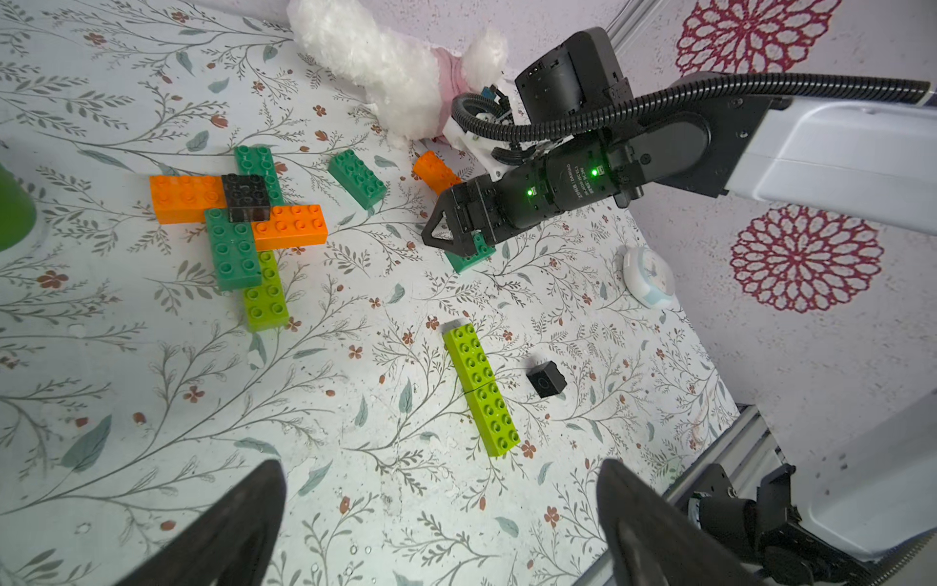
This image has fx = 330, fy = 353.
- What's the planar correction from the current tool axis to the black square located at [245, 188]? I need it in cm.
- Left: 17.0 cm, then up: 3.4 cm.
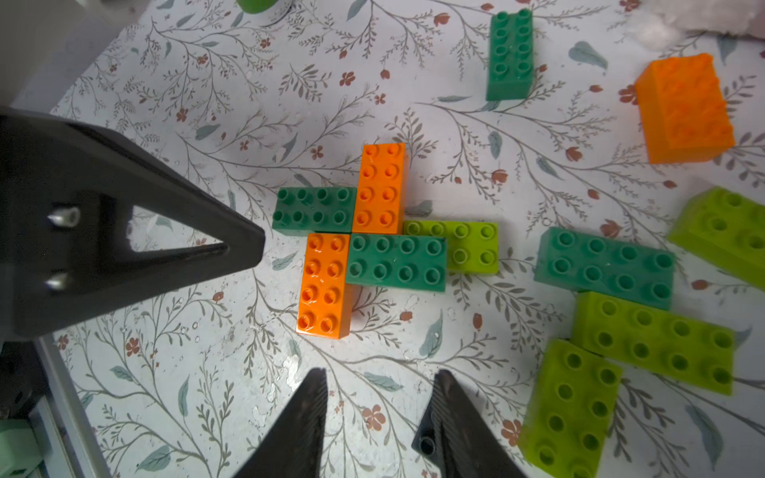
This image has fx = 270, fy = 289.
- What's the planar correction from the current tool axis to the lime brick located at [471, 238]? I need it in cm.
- Right: 6.1 cm, then up: 0.5 cm.
